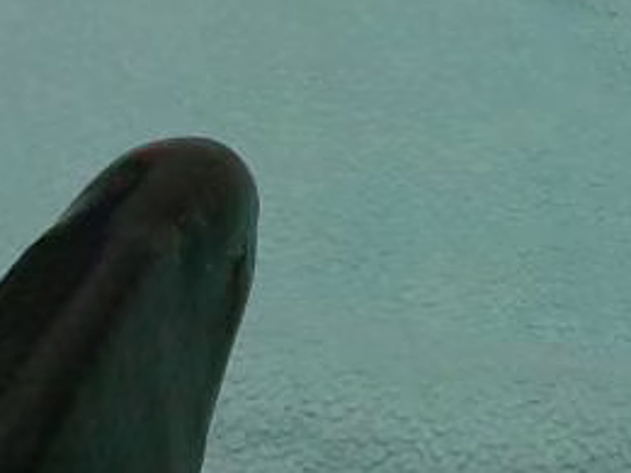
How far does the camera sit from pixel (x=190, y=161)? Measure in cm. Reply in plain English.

Approximately 9.8 centimetres.

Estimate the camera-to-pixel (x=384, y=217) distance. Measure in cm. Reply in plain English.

The camera is 23.1 centimetres from pixel (x=384, y=217).

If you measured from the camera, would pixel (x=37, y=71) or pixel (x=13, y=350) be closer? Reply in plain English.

Pixel (x=13, y=350) is in front.

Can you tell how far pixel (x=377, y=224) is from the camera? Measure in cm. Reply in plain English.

I'd say 23.0 centimetres.

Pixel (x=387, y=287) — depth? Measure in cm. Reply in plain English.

That's 21.8 centimetres.

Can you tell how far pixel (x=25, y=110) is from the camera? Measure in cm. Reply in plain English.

Roughly 24.8 centimetres.

